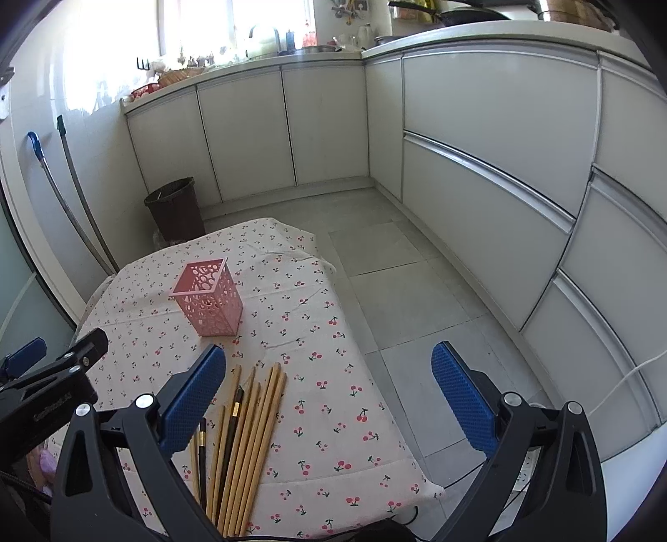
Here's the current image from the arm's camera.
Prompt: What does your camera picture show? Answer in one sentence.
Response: It shows a kitchen with white cabinets, where a pink openwork holder and several thin sticks sit on a cherry-print cloth in front of my blue-padded gripper.

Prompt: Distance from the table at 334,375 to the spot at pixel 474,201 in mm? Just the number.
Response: 575

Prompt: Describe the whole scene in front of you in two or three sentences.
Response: I'm in a kitchen, looking at a surface covered with a pale cloth that has a small cherry print. A pink openwork holder stands on it, with a row of chopsticks or similar thin sticks, mostly light wood and some black, lying nearby. Behind it are white cabinets, a grey tiled floor and a dark bin, and black gripper fingers with blue pads are in the foreground.

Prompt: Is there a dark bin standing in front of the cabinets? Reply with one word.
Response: Yes

